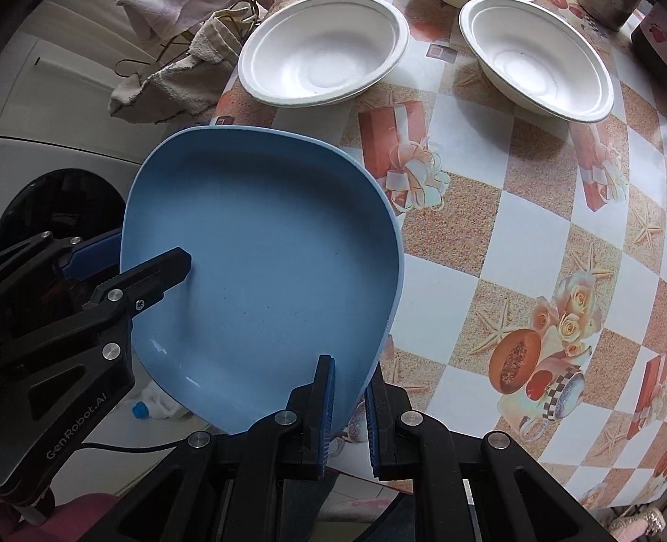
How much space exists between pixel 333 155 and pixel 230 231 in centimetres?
6.3

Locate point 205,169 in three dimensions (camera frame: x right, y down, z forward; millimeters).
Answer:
(-62, -50, 120)

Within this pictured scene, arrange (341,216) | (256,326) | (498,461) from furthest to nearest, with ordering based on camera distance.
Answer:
(256,326) > (341,216) > (498,461)

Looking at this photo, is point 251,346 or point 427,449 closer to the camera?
point 427,449

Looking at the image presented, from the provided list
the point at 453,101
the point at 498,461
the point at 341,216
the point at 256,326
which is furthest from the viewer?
the point at 453,101

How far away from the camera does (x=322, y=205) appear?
0.368 feet

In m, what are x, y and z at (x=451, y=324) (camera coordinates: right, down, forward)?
(0.080, 0.036, 0.179)

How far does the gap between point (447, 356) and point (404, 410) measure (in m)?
0.119

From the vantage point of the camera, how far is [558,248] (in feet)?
0.507

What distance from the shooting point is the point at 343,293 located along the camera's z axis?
4.56 inches

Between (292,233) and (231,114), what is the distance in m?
0.177

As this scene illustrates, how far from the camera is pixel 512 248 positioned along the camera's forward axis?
16.5 cm

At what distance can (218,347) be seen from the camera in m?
0.138

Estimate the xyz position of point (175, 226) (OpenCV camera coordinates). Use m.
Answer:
(-0.083, -0.025, 0.130)

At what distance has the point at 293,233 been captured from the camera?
0.392 ft

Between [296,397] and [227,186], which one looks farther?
[227,186]

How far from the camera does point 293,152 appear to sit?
0.103 m

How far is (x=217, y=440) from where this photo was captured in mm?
65

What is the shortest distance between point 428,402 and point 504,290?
99 millimetres

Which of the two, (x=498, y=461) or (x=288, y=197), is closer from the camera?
(x=498, y=461)

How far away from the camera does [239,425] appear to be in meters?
0.130

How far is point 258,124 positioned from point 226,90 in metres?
0.068

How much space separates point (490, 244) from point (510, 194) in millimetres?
41
